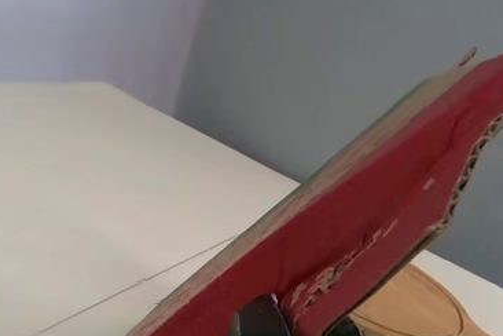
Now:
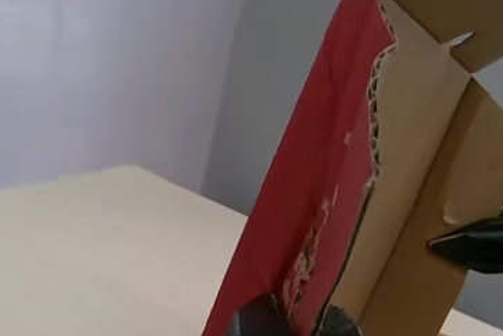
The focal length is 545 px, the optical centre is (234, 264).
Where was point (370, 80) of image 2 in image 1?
on the gripper
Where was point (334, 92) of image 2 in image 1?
on the gripper
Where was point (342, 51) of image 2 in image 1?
on the gripper
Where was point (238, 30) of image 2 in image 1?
out of view
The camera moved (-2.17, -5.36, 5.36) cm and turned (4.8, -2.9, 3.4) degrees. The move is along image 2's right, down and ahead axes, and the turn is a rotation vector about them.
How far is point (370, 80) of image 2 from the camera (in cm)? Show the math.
Match in image 1: it moves with the camera, so can't triangulate
Estimated depth ≈ 8.1 cm
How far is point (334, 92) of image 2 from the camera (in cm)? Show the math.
Match in image 1: it moves with the camera, so can't triangulate
Estimated depth ≈ 8.8 cm
